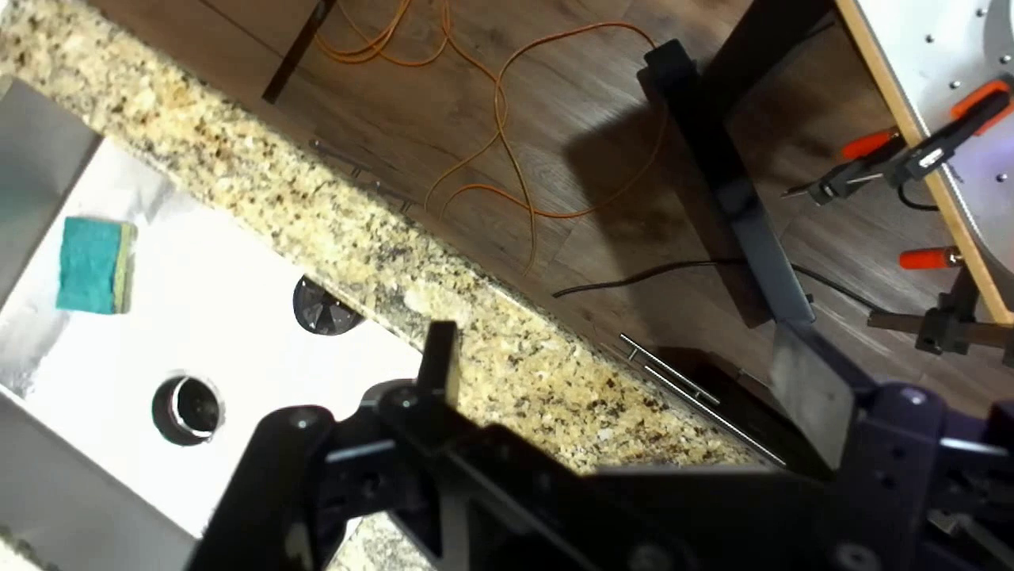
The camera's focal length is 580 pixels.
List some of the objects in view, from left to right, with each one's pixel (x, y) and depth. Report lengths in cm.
- green sponge: [95, 254]; 68.1 cm
- stainless steel sink: [164, 397]; 72.0 cm
- black metal stand: [291, 61]; 136.5 cm
- black sink stopper: [315, 309]; 66.0 cm
- black metal stand: [675, 76]; 123.8 cm
- black metal stand: [768, 30]; 71.3 cm
- black metal stand: [951, 326]; 52.2 cm
- orange black clamp: [987, 105]; 43.5 cm

